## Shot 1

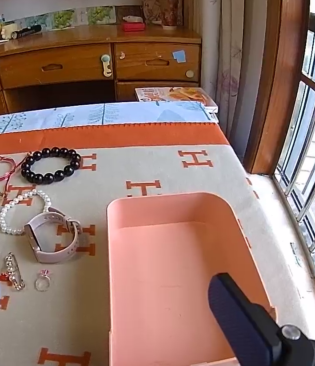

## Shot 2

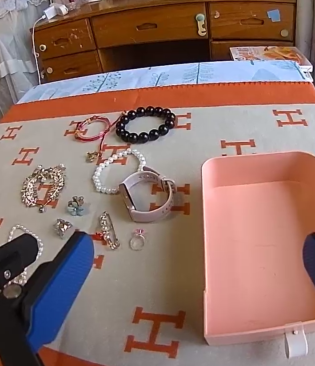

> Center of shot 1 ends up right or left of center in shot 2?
Right
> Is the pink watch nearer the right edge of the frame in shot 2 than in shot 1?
Yes
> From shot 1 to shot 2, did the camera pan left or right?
Left
